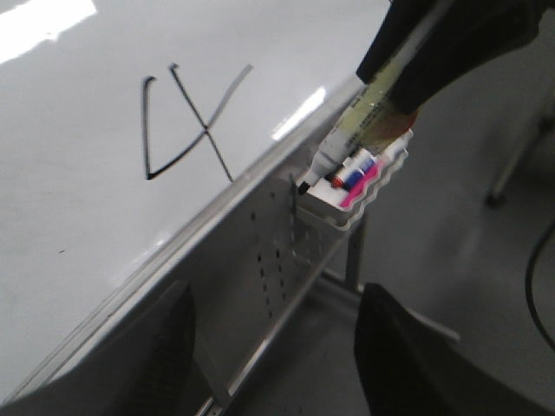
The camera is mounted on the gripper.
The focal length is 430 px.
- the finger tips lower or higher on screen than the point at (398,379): higher
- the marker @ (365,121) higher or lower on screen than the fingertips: higher
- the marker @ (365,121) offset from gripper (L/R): right by 1.8 in
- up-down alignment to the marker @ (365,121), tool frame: up by 1.2 in
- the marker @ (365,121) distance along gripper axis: 4.4 in
